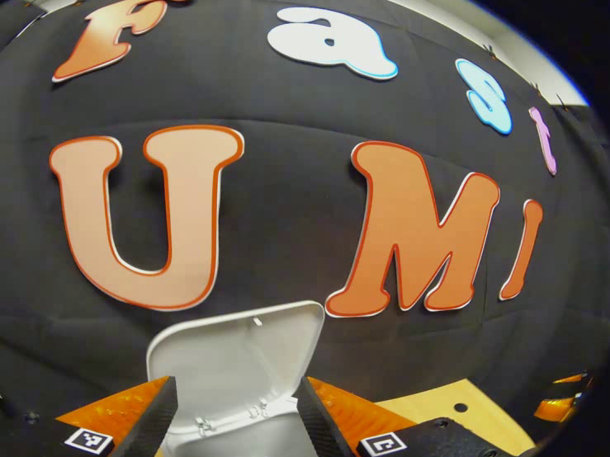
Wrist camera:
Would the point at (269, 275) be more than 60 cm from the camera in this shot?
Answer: No.
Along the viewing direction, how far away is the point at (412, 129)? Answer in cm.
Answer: 39.7 cm from the camera.
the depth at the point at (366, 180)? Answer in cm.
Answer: Estimated at 37.4 cm.
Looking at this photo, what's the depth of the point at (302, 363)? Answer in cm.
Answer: Its depth is about 28.7 cm.
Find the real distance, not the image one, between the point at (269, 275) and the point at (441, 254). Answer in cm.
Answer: Straight line: 29.7 cm.
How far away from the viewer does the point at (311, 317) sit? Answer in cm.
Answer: 26.3 cm.
